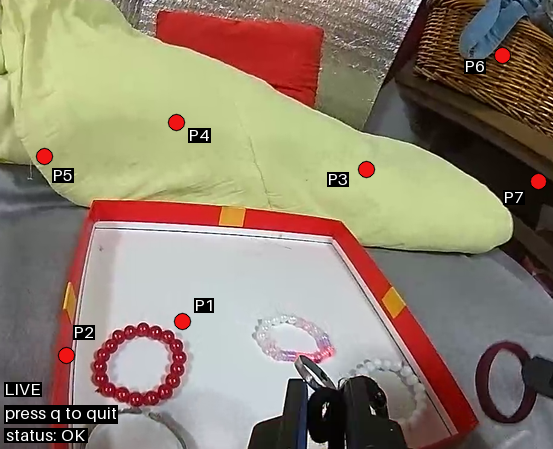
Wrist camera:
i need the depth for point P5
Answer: Roughly 305 mm.
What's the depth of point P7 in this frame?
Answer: It's about 832 mm away.
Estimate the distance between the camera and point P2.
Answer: I'd say 188 mm.
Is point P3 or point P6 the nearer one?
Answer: Point P3.
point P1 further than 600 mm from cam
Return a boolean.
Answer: False
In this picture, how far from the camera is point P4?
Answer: 352 mm or so.
